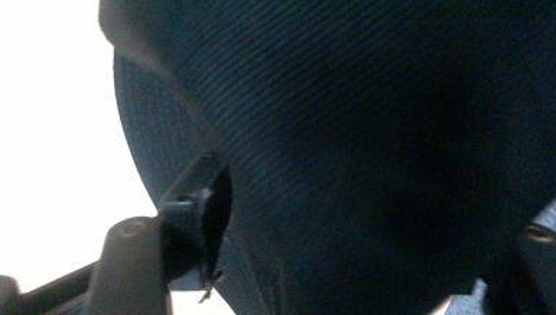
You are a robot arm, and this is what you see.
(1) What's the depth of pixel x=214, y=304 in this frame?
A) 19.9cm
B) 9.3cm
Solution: A)
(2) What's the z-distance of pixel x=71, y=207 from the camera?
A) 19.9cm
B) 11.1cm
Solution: A)
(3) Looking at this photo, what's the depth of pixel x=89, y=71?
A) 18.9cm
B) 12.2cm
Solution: A)
